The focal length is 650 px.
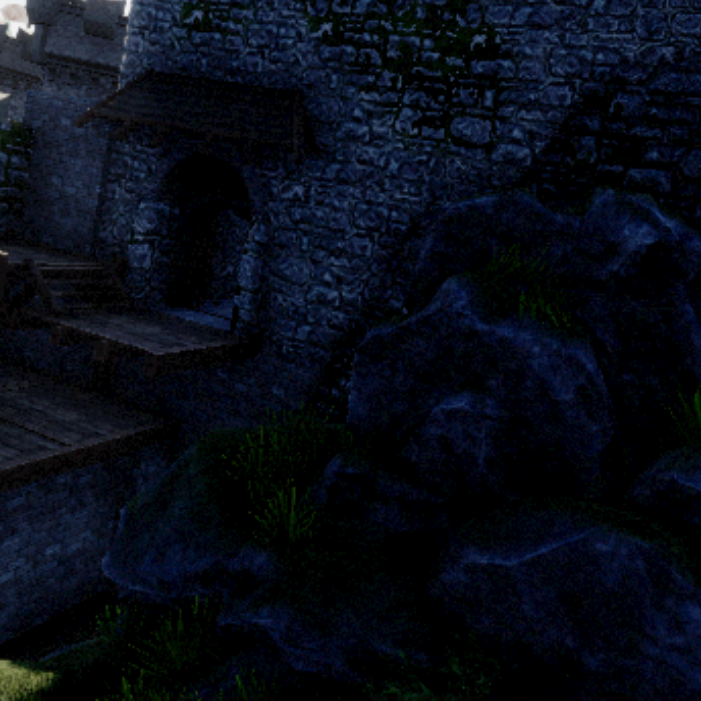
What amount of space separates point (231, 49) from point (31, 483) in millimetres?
9901

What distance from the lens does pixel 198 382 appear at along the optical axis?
15.8m

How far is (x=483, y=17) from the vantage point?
11.8m

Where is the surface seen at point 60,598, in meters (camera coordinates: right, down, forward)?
(-5.91, 5.05, 15.56)

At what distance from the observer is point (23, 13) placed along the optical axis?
5828 centimetres

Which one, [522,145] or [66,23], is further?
[66,23]

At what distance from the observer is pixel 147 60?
624 inches

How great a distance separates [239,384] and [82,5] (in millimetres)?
30238

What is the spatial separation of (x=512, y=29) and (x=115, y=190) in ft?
34.1

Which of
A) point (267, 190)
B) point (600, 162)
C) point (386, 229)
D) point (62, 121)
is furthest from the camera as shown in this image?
point (62, 121)

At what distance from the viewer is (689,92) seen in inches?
389

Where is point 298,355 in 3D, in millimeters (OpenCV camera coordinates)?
(-1039, 41, 14593)

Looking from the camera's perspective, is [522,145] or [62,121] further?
[62,121]

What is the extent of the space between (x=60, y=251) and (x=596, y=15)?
13588 millimetres

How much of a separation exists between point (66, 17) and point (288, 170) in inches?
1001

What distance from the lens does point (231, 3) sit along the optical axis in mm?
14566

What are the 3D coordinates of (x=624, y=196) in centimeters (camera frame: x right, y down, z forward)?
(403, -226, 892)

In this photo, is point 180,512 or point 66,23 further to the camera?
point 66,23

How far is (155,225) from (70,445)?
5.42 metres

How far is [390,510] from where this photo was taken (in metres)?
9.07

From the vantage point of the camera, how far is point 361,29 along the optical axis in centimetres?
1307

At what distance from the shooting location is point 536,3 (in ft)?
37.0

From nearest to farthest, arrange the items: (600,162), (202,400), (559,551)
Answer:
(559,551), (600,162), (202,400)
